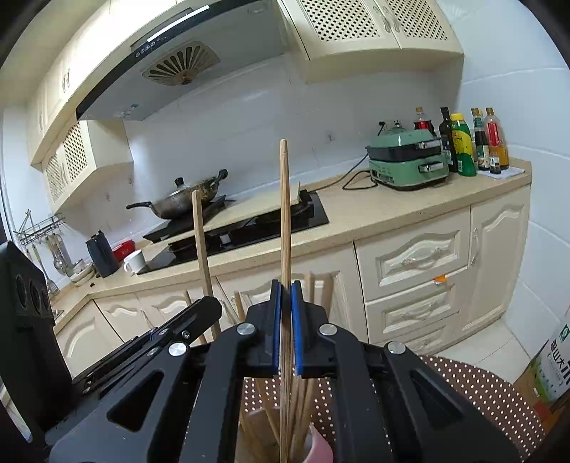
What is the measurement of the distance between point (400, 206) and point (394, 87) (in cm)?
73.8

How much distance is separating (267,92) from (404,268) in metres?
0.939

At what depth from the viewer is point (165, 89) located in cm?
76.8

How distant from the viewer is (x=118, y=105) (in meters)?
0.654

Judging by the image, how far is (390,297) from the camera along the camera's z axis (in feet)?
1.948

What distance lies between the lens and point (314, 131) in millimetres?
948

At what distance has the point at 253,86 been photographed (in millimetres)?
880

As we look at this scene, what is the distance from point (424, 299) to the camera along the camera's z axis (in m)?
0.593

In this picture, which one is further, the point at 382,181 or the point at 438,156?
the point at 382,181

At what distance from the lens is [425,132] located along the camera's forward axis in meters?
0.554

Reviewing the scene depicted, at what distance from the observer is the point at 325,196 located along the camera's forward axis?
2.812ft

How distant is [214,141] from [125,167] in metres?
0.601

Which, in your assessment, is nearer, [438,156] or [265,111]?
[438,156]

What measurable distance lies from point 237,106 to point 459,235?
3.475 feet

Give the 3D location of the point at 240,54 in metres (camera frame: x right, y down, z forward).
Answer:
(-0.195, -0.789, 0.723)

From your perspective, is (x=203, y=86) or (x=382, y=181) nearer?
(x=382, y=181)

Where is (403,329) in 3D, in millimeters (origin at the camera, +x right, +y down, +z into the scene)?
(427, 348, 647)
